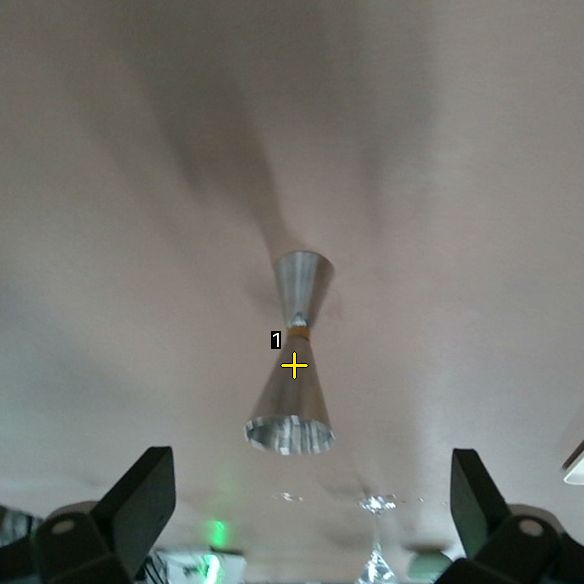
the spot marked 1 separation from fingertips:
4 inches
